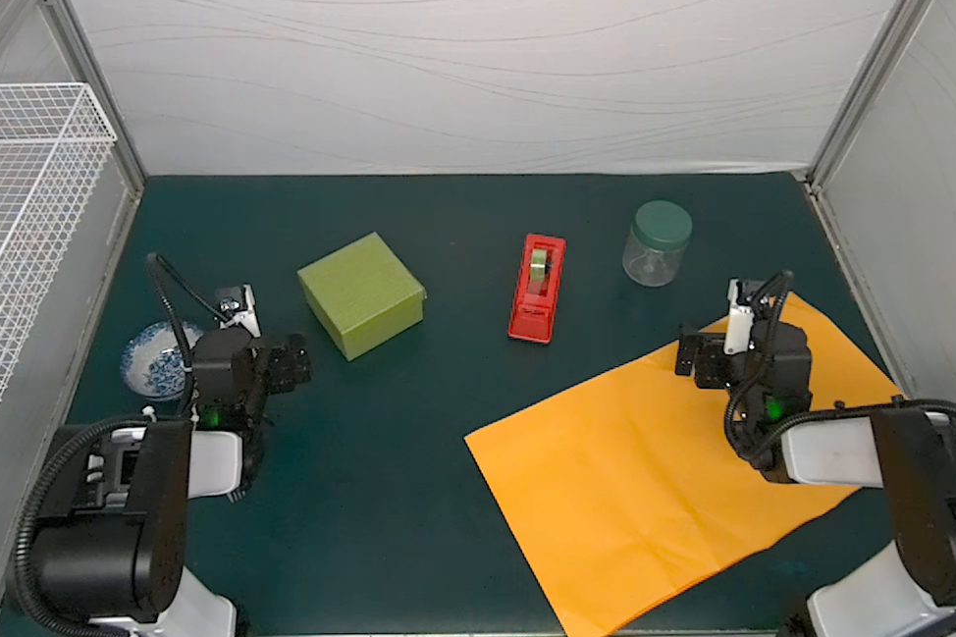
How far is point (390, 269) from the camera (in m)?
1.037
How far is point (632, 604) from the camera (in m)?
0.800
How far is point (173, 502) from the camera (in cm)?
48.8
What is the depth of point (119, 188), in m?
1.249
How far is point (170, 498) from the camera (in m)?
0.484
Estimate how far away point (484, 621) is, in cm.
79.8
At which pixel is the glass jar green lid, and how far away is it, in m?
(657, 236), 1.035 m
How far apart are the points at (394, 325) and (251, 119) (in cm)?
43.0
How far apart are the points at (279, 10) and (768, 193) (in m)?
0.867
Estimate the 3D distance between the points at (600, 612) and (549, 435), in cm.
22.6
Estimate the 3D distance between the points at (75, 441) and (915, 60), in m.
1.155
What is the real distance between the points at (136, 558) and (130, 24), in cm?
81.7
